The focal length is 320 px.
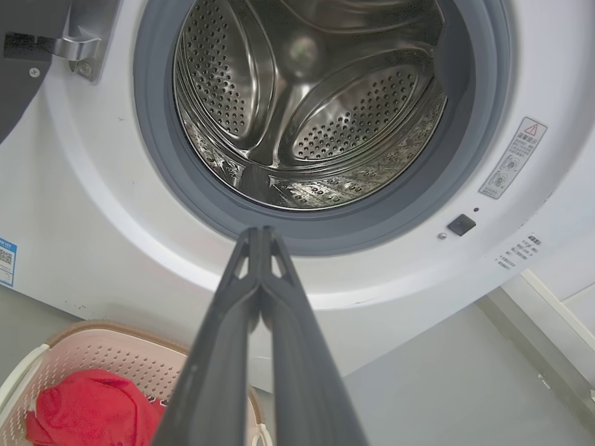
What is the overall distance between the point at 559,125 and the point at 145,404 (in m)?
0.54

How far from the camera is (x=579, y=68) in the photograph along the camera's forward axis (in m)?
0.27

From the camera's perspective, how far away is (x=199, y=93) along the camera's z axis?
2.211 feet

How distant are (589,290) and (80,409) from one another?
243.0 centimetres

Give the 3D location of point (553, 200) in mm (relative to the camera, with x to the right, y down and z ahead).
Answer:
(249, -22, 329)

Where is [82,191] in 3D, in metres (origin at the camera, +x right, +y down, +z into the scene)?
(-0.239, -0.035, 0.331)

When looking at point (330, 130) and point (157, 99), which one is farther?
point (330, 130)

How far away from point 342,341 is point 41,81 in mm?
468

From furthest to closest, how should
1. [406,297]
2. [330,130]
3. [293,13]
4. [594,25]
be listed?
[330,130] → [293,13] → [406,297] → [594,25]

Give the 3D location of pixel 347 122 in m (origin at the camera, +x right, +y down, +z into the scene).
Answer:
(0.106, -0.218, 0.706)

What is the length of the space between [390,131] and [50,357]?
71.1 cm

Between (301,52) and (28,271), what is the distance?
59.4 cm

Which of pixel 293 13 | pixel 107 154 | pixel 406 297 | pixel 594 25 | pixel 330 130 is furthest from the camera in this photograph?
pixel 330 130

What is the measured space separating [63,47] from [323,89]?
19.95 inches

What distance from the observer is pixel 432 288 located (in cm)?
40.5

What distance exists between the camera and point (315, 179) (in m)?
0.73

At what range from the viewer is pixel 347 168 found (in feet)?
2.38

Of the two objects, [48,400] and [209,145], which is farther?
[209,145]

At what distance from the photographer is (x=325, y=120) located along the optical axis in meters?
0.70

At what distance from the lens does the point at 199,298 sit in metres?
0.43

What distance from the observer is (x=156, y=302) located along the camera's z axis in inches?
17.37

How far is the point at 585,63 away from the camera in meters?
0.27

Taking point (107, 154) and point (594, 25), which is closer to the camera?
point (594, 25)
